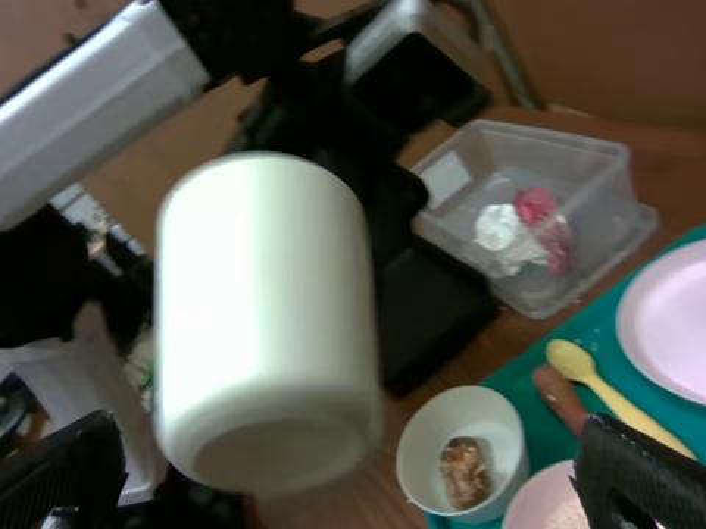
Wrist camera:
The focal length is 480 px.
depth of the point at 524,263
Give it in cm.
49.4 centimeters
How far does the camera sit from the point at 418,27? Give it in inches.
6.8 inches
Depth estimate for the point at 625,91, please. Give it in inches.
26.8 inches
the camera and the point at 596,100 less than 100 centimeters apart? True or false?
true
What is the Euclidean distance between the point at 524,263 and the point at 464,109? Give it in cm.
32.8 centimeters
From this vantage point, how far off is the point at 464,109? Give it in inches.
7.9 inches
